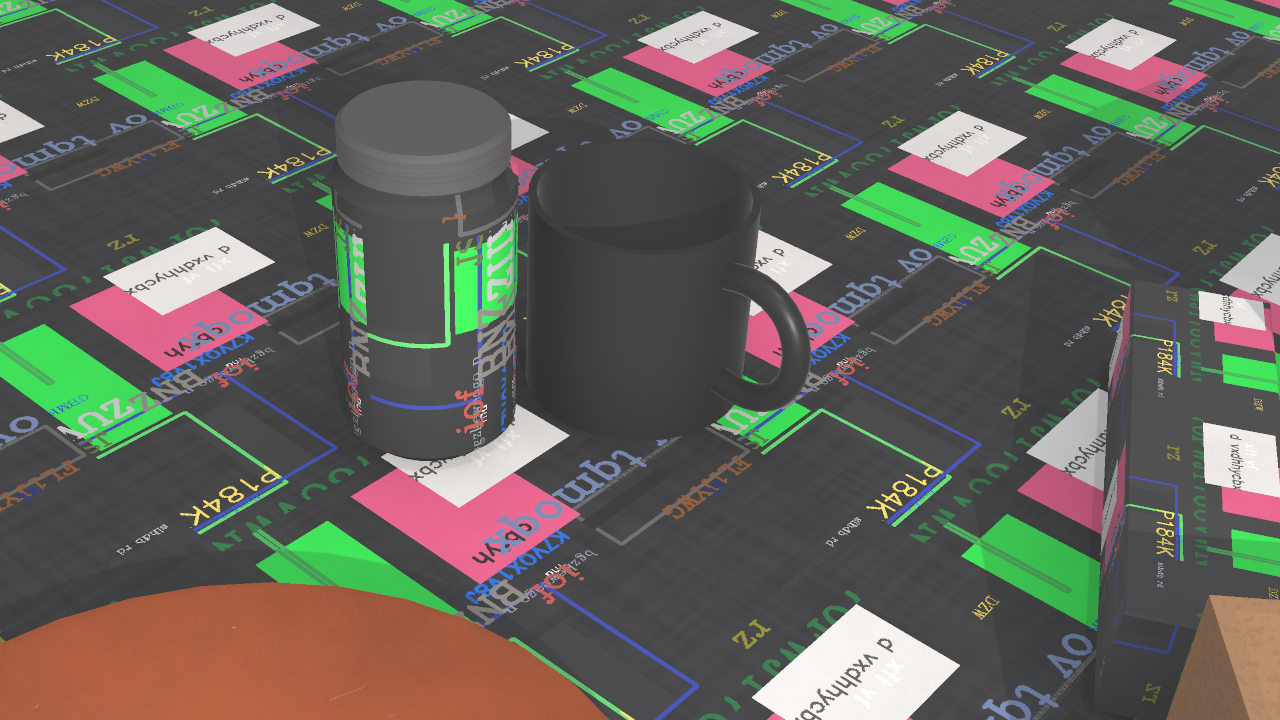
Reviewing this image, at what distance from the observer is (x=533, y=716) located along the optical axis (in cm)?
46.4

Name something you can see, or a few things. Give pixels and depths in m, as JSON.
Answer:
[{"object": "jar", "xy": [426, 267], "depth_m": 0.525}, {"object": "mug", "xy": [649, 308], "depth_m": 0.560}]

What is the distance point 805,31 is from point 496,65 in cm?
17.2

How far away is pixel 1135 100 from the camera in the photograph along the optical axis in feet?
2.764

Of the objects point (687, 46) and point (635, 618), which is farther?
point (687, 46)

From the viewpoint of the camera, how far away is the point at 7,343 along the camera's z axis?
621 millimetres

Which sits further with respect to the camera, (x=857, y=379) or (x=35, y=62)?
(x=35, y=62)

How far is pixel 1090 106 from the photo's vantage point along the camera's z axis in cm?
83.4

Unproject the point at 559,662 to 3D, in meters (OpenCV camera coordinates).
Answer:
(-0.024, 0.092, 0.503)

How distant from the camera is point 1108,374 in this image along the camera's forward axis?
2.109ft

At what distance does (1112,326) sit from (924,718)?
0.240 m

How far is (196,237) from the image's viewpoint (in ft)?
2.260

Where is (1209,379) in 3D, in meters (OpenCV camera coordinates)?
(0.197, 0.007, 0.572)

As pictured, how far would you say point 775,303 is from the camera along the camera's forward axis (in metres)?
0.552

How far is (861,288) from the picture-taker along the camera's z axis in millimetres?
684

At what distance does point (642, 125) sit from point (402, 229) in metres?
0.294

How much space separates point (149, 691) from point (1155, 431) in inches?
12.84
